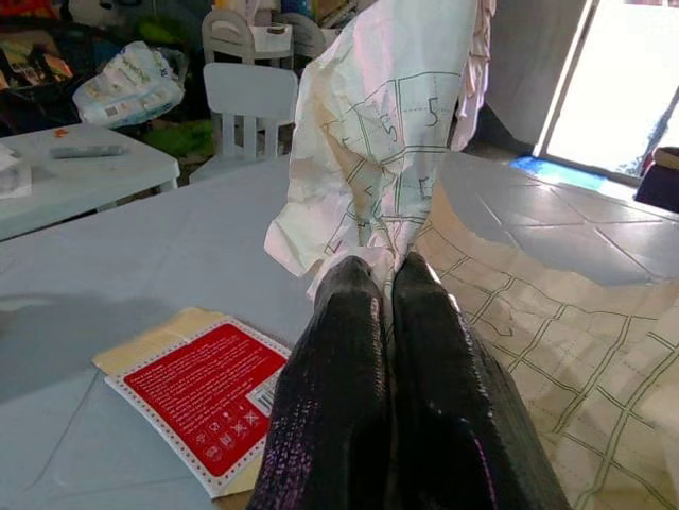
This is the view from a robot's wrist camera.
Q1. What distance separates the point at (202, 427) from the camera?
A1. 8.4 in.

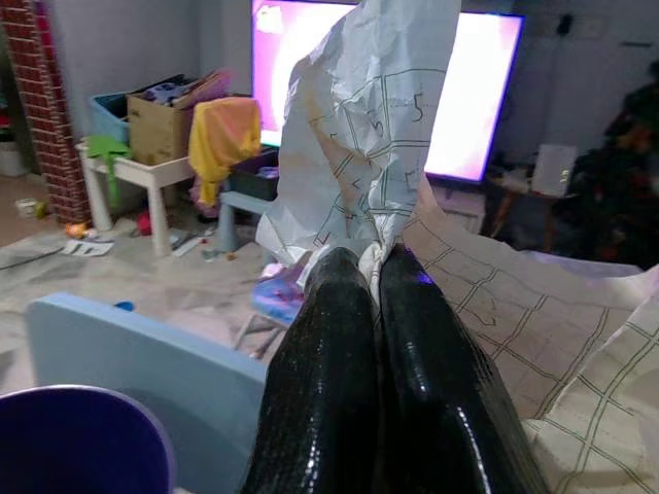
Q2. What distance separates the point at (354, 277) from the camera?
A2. 2.9 in.

